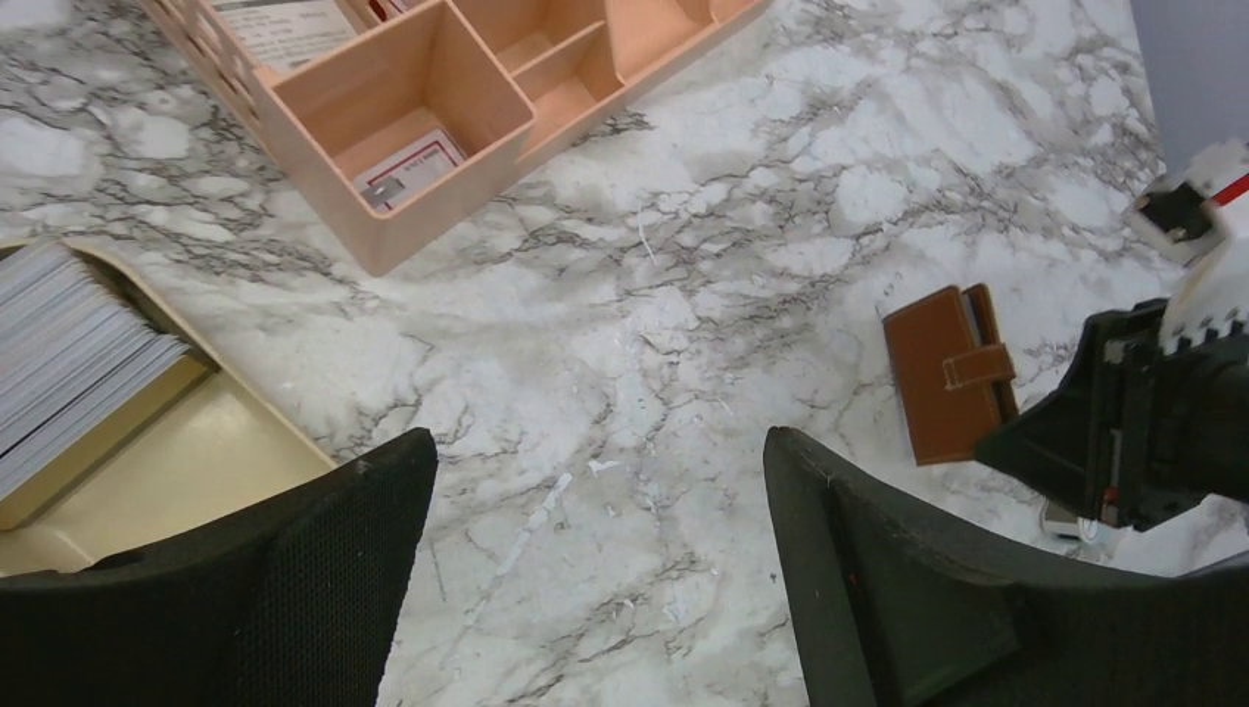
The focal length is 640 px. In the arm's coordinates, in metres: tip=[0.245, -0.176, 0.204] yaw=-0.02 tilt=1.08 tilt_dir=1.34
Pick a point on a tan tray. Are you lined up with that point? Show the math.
Tan tray: pixel (497, 67)
Spot straight below the gripper: (469, 456)
Error right in the picture ≈ -0.009 m (measured in the arm's xy plane; from this camera angle, the point appears right of the landing spot)
Error up in the picture ≈ 0.159 m
Picture right, in the arm's axes = (cos(yaw), sin(yaw)) = (cos(-0.02), sin(-0.02)) = (1.000, -0.020)
Picture up, in the arm's axes = (-sin(yaw), cos(yaw)) = (0.020, 1.000)
Move = error right × picture right + error up × picture up = -0.009 × (1.000, -0.020) + 0.159 × (0.020, 1.000) = (-0.006, 0.159) m
New position = tip + move = (0.245, -0.176) + (-0.006, 0.159) = (0.239, -0.017) m
Distance to move = √((-0.006)² + 0.159²) = 0.159 m
Lined up (within 0.02 m)? 0.159 ≥ 0.02, so no
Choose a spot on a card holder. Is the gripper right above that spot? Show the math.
Card holder: pixel (943, 342)
Spot straight below the gripper: (469, 456)
Error right in the picture ≈ 0.280 m
Error up in the picture ≈ 0.071 m
Picture right, in the arm's axes = (cos(yaw), sin(yaw)) = (cos(-0.02), sin(-0.02)) = (1.000, -0.020)
Picture up, in the arm's axes = (-sin(yaw), cos(yaw)) = (0.020, 1.000)
Move = error right × picture right + error up × picture up = 0.280 × (1.000, -0.020) + 0.071 × (0.020, 1.000) = (0.281, 0.065) m
New position = tip + move = (0.245, -0.176) + (0.281, 0.065) = (0.526, -0.111) m
Distance to move = √(0.281² + 0.065²) = 0.288 m
Lined up (within 0.02 m)? 0.288 ≥ 0.02, so no
